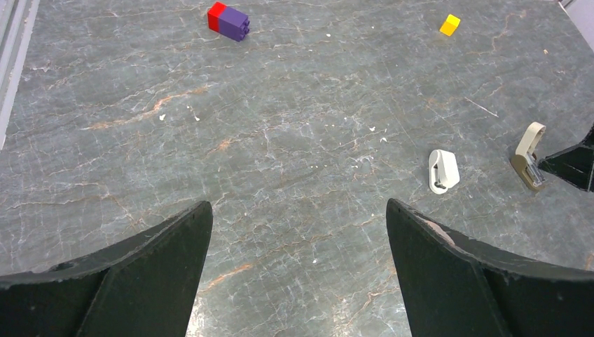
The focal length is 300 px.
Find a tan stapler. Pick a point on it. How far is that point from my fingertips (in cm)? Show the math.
Where the fingertips would meet: pixel (297, 207), depth ≈ 14.9 cm
Tan stapler: pixel (525, 158), depth ≈ 48.2 cm
Ahead = object depth - fingertip depth = 48.2 - 14.9 = 33.3 cm
Right of the fingertips ≈ 36.1 cm
Down from the fingertips ≈ -3.6 cm
Total distance = √(ahead² + right² + down²) = √(33.3² + 36.1² + (-3.6)²) = 49.2 cm
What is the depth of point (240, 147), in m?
0.427
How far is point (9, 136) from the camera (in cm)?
37.6
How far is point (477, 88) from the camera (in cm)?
56.5
